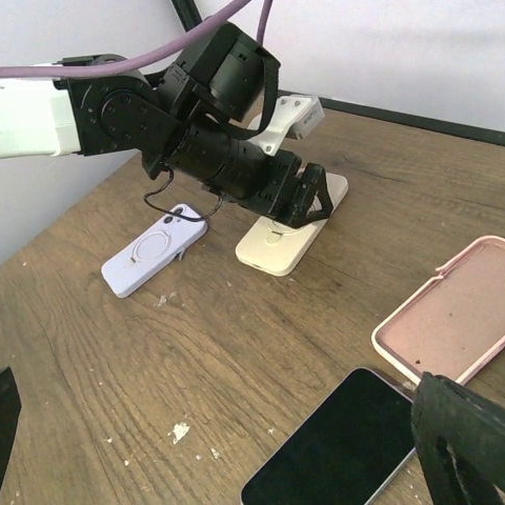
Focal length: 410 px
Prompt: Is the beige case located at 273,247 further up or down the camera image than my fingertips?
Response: The beige case located at 273,247 is further up in the camera image.

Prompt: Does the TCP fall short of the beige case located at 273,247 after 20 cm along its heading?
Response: Yes

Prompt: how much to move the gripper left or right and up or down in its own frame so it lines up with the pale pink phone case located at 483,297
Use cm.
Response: It's 22.1 cm right and 10.6 cm down in the gripper's frame.

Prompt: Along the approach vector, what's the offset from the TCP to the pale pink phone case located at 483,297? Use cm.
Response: About 22.4 cm along the axis.

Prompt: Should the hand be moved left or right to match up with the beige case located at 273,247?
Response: From what I can see, right.

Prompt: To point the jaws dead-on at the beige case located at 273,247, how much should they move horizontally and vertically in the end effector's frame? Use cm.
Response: In the end effector's frame, pointing the fingers straight at the beige case located at 273,247 calls for a shift of 6.1 cm right and 12.1 cm down.

